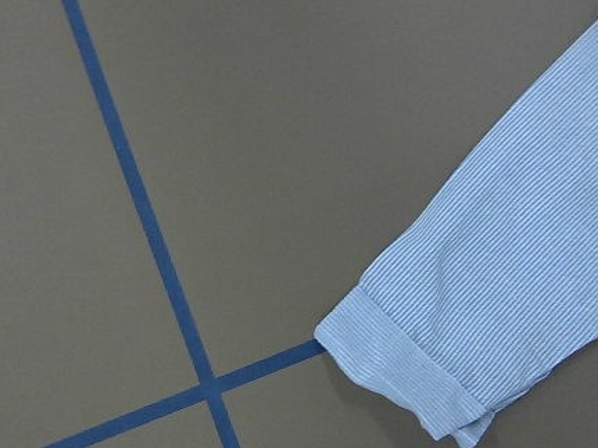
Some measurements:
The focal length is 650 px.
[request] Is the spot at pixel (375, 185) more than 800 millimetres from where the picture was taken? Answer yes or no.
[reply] no
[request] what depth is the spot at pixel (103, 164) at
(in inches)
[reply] It's about 16.3 inches away.
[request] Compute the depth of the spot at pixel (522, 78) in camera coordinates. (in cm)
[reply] Around 41.4 centimetres.
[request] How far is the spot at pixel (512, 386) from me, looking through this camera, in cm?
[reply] I'd say 38.1 centimetres.
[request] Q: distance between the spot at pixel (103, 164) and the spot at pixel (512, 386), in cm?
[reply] 28.8 centimetres or so.
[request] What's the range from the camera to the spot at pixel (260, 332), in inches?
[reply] Roughly 15.7 inches.
